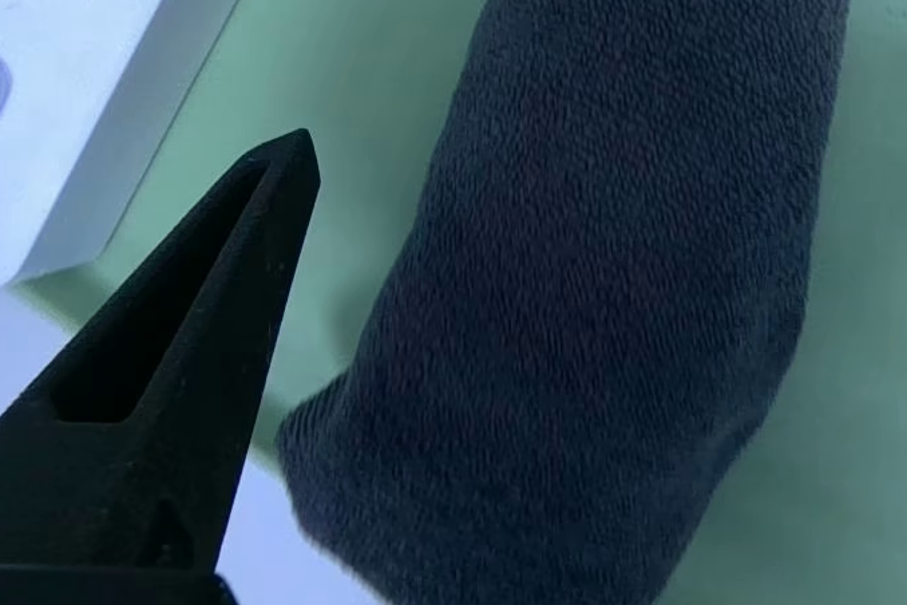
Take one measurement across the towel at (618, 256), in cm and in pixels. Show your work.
Physical size ≈ 6.4 cm
Opposite edges: (429, 167), (798, 342)
Size in the image = √((798 − 429)² + (342 − 167)²) = 408 px
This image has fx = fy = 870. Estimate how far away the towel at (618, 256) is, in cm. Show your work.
Distance = focal length × physical size ÷ size in the image = 870 × 6.4 ÷ 408 = 13.6 cm
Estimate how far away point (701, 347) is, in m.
0.127
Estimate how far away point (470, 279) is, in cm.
12.8
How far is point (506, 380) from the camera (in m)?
0.127
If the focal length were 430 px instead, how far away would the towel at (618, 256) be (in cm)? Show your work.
Distance = focal length × physical size ÷ size in the image = 430 × 6.4 ÷ 408 = 6.7 cm
